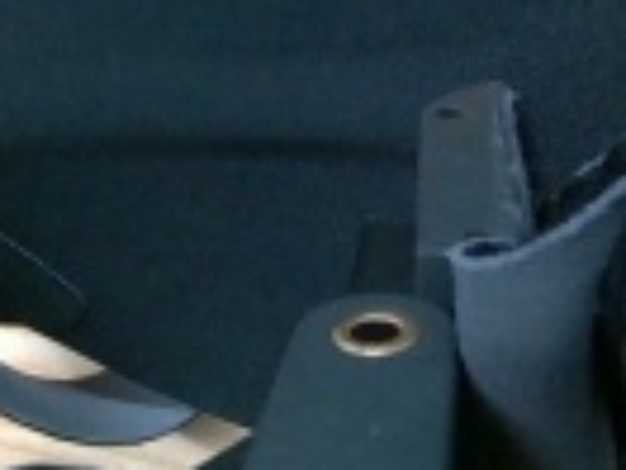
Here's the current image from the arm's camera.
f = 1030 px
* **depth at pixel (471, 163):** 9.1 centimeters
* **depth separation pixel (505, 282) to pixel (377, 140):** 11.8 centimeters
* **depth of pixel (2, 192):** 21.2 centimeters
* **camera-to-pixel (40, 301) distance:** 20.5 centimeters
